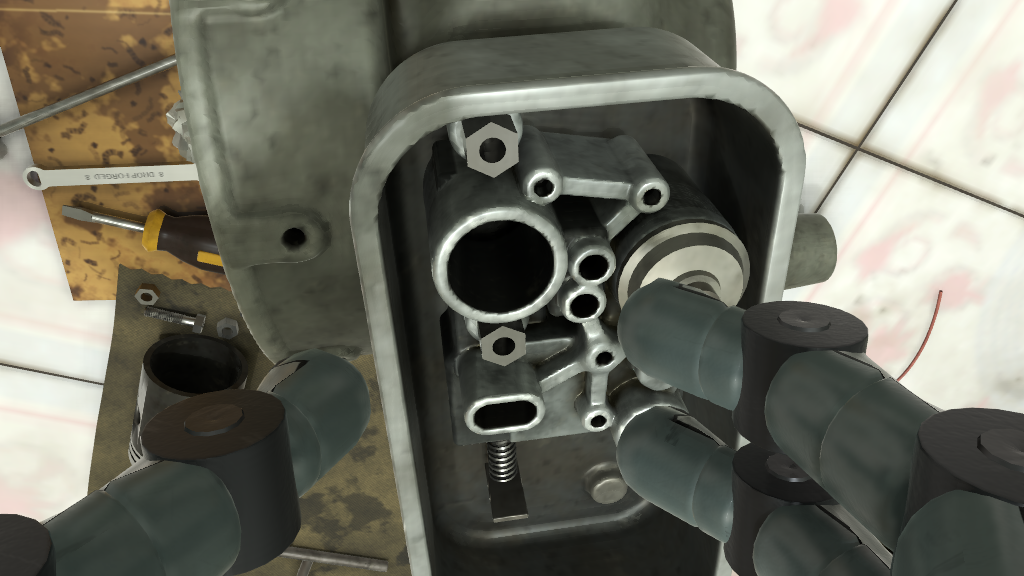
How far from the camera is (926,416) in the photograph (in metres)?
0.079

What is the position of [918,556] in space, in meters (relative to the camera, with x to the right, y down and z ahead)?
(0.035, 0.023, 0.065)

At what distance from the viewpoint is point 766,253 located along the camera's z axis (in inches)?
7.15

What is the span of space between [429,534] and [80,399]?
34.3cm

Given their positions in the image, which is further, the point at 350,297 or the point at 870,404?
the point at 350,297

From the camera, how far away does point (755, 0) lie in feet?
1.323

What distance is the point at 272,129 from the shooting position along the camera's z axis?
0.670 ft

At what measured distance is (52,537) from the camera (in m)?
0.080

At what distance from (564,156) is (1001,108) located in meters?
0.403

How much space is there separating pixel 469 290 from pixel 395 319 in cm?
1.9

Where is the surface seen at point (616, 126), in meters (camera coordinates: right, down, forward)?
(0.028, -0.044, 0.207)

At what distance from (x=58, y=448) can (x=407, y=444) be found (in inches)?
16.02

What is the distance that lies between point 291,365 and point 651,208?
93 mm

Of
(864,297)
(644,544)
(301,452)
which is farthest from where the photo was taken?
(864,297)

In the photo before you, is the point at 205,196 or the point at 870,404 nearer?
the point at 870,404

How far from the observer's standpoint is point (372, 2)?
20.4cm

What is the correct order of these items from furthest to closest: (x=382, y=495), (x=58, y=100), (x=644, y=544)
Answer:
(x=382, y=495), (x=58, y=100), (x=644, y=544)

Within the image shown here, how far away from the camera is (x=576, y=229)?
0.583 ft

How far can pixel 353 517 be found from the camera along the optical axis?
567 mm

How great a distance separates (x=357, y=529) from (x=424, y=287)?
403 millimetres

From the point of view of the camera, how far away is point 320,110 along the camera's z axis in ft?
0.671

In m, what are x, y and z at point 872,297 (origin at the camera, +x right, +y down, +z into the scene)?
(0.247, 0.007, 0.525)

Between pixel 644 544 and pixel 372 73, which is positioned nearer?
pixel 372 73
